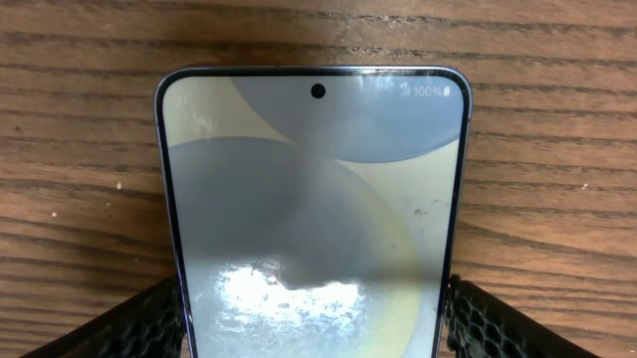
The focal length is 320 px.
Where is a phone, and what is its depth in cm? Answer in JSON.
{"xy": [313, 152], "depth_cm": 8.4}
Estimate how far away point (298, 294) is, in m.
0.10
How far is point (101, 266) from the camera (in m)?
0.09
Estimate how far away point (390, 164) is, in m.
0.09
